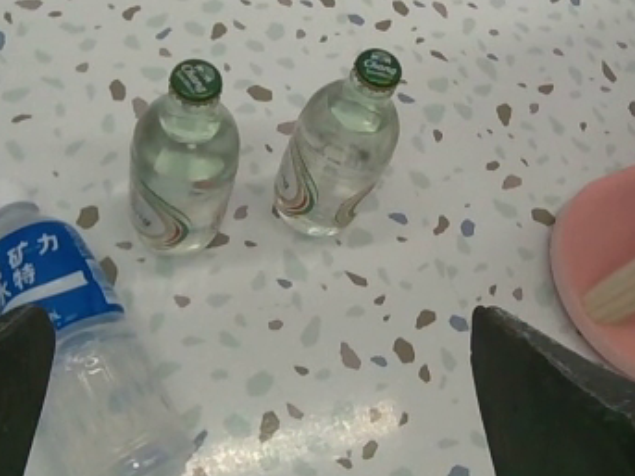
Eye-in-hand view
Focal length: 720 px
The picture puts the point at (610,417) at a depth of 0.090 m.
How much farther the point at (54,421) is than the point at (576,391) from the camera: 0.314 m.
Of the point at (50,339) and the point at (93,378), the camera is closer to the point at (50,339).
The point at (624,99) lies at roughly 0.682 m from the camera.
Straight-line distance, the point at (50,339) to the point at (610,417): 0.107 m.
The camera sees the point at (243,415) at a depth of 0.467 m.
